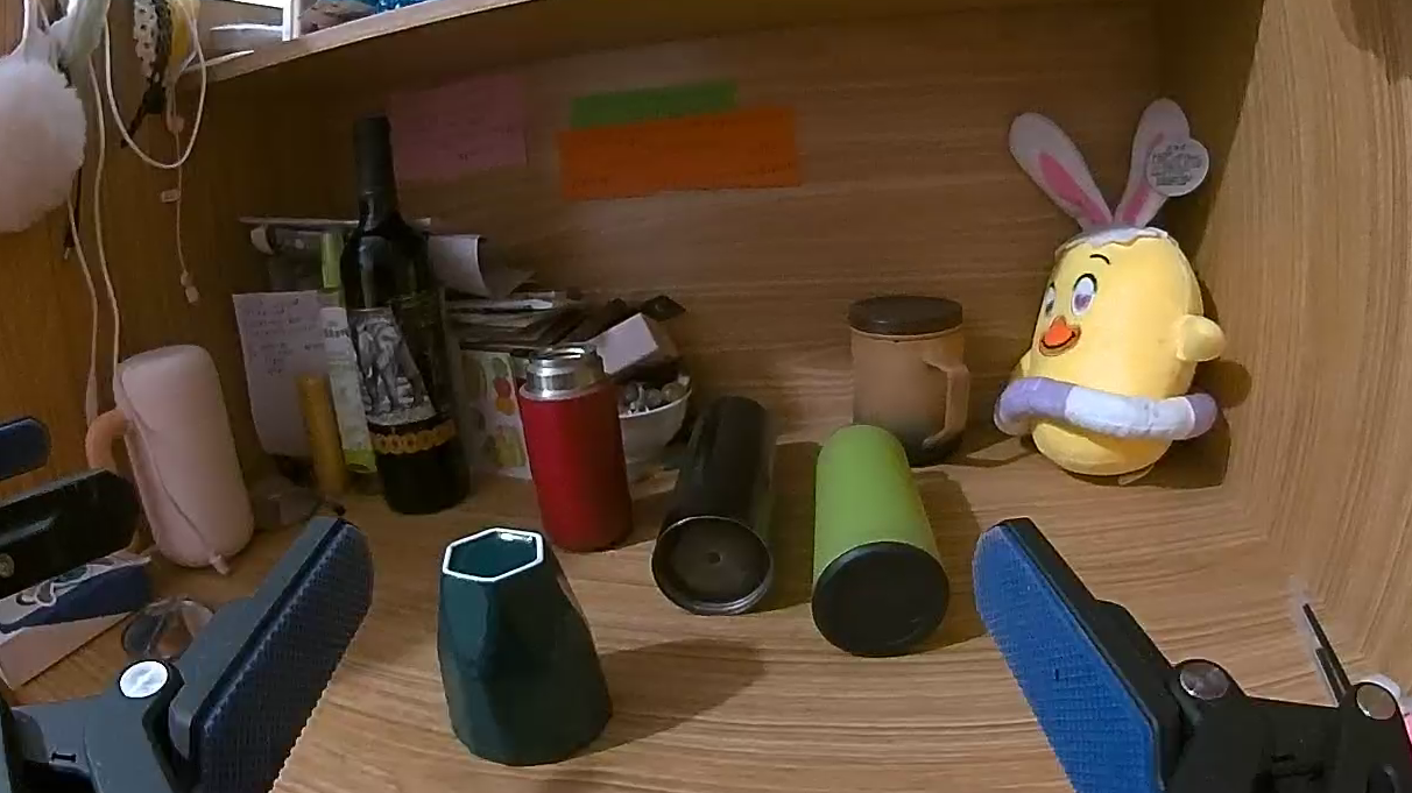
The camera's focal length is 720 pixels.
Taking depth into account, the red flask seen at (569, 399) and the mug seen at (905, 342) are 23.9 cm apart.
The breadth of the red flask is about 5.9 cm.
Seen from the camera, the green tumbler seen at (880, 583) lies at a depth of 30.6 cm.
From the viewpoint of this photo, the red flask is 42.6 cm away.
